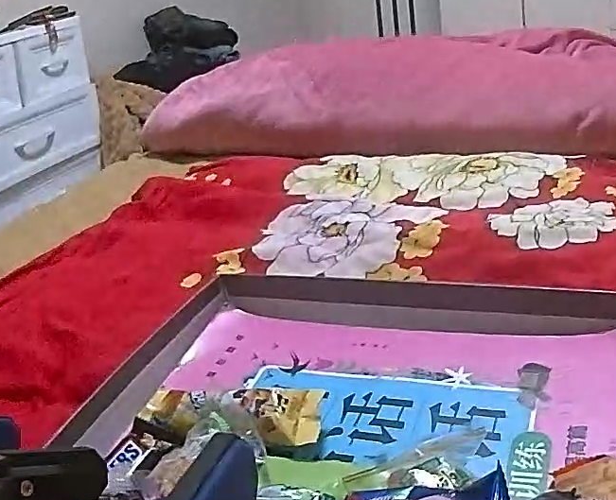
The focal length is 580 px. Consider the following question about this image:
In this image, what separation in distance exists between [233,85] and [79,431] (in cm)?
68.3

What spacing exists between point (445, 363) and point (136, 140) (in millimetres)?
1620

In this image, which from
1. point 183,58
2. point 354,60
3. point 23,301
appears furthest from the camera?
point 183,58

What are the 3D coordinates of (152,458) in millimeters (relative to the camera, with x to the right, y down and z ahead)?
(-86, 104, 282)

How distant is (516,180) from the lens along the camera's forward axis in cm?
52.6

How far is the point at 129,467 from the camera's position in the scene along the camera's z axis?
0.274 meters

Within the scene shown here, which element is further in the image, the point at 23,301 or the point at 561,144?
the point at 561,144

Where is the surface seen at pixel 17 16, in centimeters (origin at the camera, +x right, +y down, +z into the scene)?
(-108.3, -80.3, 176.3)

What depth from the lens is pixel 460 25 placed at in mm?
2559

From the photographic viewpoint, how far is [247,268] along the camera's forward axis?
19.40 inches

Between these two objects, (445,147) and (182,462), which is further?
(445,147)

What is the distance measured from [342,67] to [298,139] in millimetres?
130

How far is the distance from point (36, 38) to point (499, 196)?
153.0cm

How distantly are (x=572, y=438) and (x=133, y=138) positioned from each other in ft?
5.673

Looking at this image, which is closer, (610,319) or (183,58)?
(610,319)

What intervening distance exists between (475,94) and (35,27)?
139.9cm

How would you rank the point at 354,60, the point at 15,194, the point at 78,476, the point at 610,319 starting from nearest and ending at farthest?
the point at 78,476
the point at 610,319
the point at 354,60
the point at 15,194

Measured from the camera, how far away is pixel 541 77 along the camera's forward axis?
0.672m

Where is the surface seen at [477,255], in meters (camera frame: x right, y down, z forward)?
(0.123, 0.004, 0.412)

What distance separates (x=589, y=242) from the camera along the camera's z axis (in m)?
0.381

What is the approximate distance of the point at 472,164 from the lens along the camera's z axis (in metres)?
0.585

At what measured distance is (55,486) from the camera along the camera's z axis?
16.4cm

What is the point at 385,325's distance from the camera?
37.0cm
